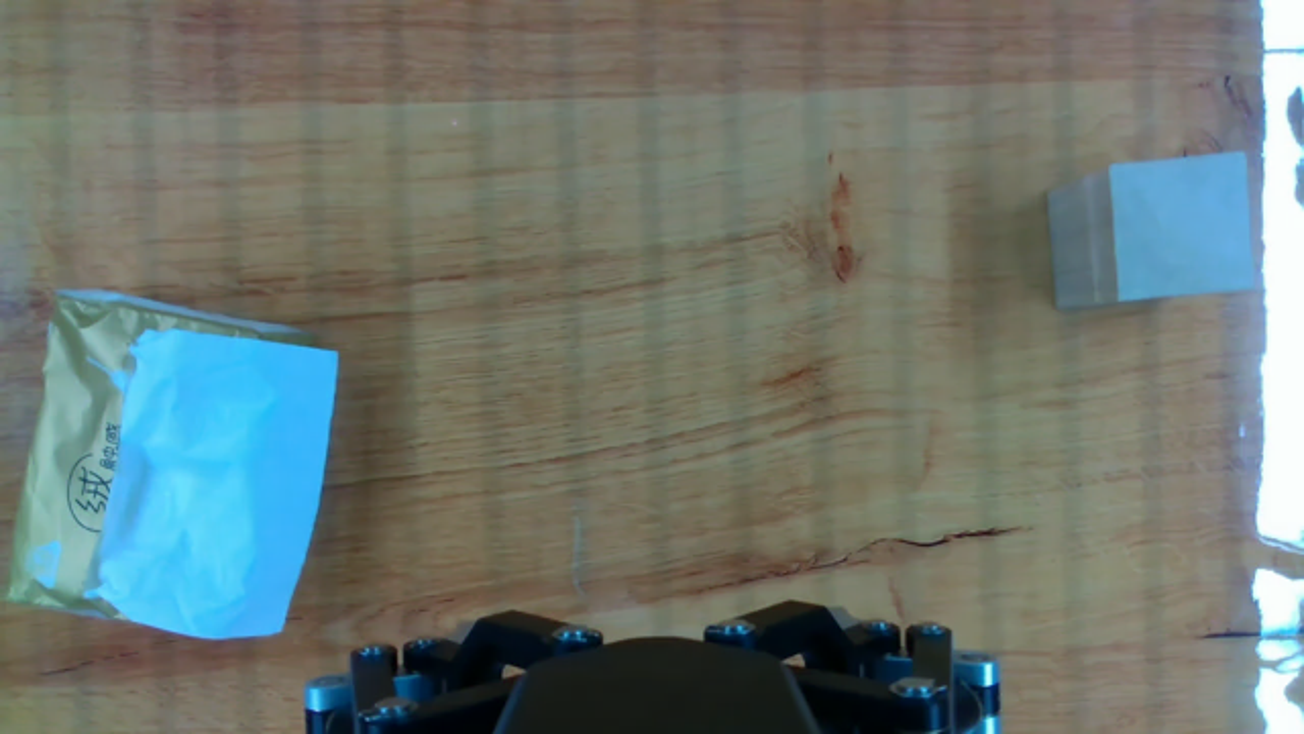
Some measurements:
<question>Quick check: width of the block at x=1152, y=217? Round it.</question>
<answer>6 centimeters</answer>
<question>Distance of the block at x=1152, y=217 from the lens? Round it.</question>
<answer>39 centimeters</answer>
